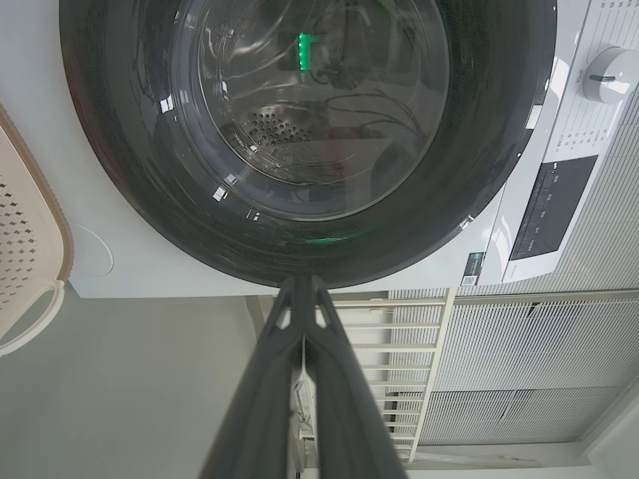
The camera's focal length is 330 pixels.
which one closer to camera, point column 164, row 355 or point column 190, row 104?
point column 190, row 104
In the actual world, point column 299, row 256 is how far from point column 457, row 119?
roughly 23cm
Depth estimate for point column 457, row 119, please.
roughly 33cm
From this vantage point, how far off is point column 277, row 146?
roughly 39cm
